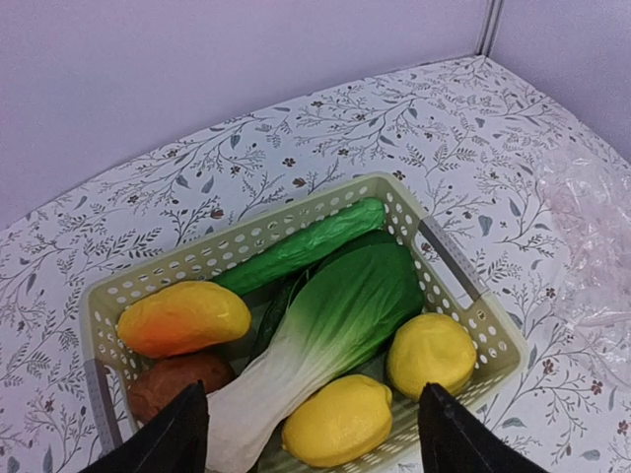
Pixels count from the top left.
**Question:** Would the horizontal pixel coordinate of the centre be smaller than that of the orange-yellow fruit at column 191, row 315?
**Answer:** No.

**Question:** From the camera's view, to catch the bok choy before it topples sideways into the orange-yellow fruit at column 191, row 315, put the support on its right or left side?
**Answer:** Left.

